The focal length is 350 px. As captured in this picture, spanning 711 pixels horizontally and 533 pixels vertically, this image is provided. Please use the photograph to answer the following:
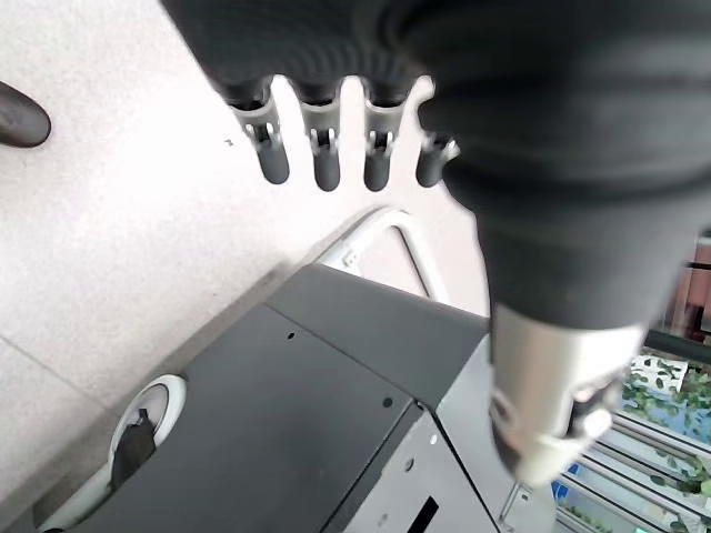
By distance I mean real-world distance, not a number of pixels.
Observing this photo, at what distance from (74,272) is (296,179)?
0.375 meters

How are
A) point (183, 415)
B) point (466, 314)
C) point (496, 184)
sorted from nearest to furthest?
point (496, 184)
point (466, 314)
point (183, 415)

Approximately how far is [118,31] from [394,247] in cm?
59.9

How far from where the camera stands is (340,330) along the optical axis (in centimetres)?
41.6

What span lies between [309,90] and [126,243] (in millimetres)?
507

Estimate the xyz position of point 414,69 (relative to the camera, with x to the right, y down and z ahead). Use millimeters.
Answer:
(10, -41, 65)

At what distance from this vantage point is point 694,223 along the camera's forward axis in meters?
0.052

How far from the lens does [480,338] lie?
0.328 metres

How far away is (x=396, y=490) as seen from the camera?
27.6cm

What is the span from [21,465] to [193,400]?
26.6cm

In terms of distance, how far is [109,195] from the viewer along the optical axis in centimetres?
48.5

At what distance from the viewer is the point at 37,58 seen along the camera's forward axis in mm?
413

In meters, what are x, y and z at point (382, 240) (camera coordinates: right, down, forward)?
(0.044, -0.105, 0.800)

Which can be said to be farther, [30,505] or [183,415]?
[30,505]

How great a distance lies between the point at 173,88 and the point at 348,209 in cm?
37.2

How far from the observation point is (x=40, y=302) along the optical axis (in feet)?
1.487

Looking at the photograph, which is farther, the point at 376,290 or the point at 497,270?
the point at 376,290

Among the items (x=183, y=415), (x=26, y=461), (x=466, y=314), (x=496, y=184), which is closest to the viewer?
(x=496, y=184)

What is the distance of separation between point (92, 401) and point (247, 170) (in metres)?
0.426

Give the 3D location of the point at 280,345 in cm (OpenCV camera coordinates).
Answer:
(-10.7, 7.7, 44.7)

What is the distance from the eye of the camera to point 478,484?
37.3 cm

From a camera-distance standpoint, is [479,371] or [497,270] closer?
[497,270]

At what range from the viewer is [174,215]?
542 millimetres
